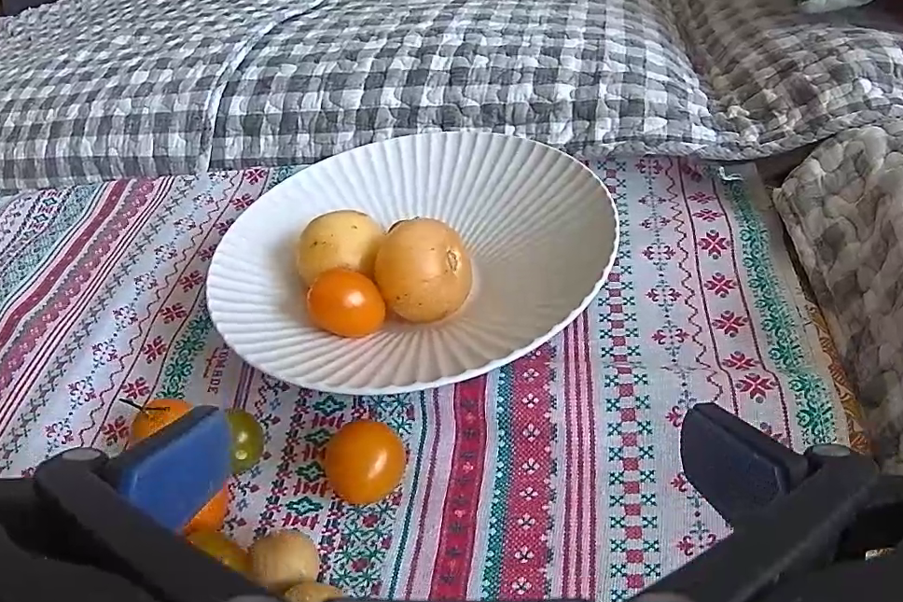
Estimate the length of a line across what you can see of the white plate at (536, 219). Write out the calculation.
Physical size ≈ 20.6 cm
Edges: (208, 304), (616, 222)
Apparent size = √((616 − 208)² + (304 − 222)²) = 416 px
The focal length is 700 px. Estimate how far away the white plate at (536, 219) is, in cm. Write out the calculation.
Distance from the camera = focal length × physical size ÷ apparent size = 700 × 20.6 ÷ 416 = 34.7 cm
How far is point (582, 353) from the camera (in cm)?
32.5
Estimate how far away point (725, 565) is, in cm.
6.3
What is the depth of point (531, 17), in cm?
54.3
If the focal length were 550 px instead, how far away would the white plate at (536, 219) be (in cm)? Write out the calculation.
Distance from the camera = focal length × physical size ÷ apparent size = 550 × 20.6 ÷ 416 = 27.2 cm
